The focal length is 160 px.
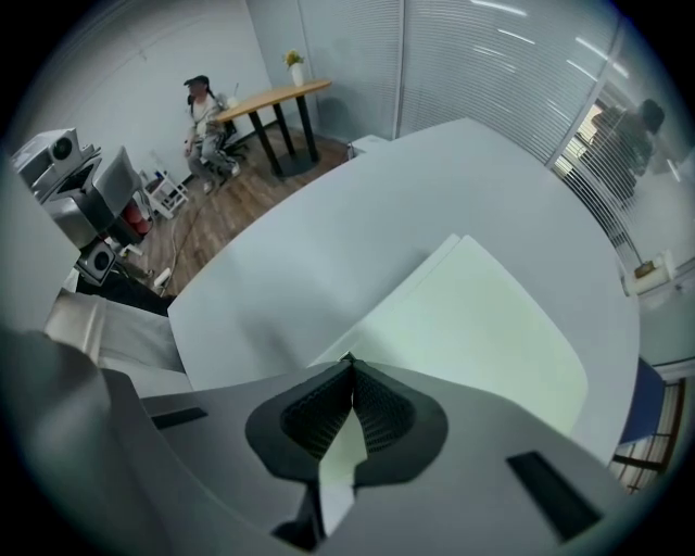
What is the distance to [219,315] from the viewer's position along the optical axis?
0.529 feet

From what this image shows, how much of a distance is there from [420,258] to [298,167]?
175.1cm

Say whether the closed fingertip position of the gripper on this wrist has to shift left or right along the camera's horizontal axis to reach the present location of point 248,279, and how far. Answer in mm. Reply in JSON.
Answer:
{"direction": "left", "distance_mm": 114}

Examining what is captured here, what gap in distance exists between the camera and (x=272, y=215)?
20.4 cm

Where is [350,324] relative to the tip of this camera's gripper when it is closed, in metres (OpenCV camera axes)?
(0.006, -0.004, 0.059)

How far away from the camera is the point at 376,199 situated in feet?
0.71

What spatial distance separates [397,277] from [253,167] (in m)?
2.21

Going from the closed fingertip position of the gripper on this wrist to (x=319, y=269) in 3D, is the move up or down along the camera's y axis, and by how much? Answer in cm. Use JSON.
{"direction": "up", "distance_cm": 6.1}

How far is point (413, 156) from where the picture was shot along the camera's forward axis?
0.835 ft

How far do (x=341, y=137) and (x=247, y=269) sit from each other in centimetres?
203.4

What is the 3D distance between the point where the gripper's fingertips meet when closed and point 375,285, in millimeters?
92

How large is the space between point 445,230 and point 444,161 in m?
0.18

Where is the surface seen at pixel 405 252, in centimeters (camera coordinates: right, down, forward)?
(6.6, -3.0, 19.2)

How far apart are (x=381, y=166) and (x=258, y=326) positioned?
292 millimetres

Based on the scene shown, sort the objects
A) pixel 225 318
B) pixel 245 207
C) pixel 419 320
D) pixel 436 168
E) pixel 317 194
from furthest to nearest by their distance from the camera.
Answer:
1. pixel 245 207
2. pixel 436 168
3. pixel 317 194
4. pixel 225 318
5. pixel 419 320

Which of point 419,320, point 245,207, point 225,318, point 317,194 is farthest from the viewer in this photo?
point 245,207

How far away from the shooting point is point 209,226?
1.25m

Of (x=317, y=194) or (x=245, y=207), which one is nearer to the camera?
(x=317, y=194)

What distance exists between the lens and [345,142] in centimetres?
152.1

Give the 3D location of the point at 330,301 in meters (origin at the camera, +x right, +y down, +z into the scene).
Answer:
(-0.022, 0.026, 0.174)

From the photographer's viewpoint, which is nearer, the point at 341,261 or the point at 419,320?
the point at 419,320

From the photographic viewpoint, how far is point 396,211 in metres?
0.21

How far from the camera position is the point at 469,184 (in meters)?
0.24

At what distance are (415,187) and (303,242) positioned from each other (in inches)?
7.46

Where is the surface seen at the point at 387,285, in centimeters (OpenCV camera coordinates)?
(4.0, 0.9, 17.9)

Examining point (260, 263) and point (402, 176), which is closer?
point (260, 263)

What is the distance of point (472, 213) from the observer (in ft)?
0.70
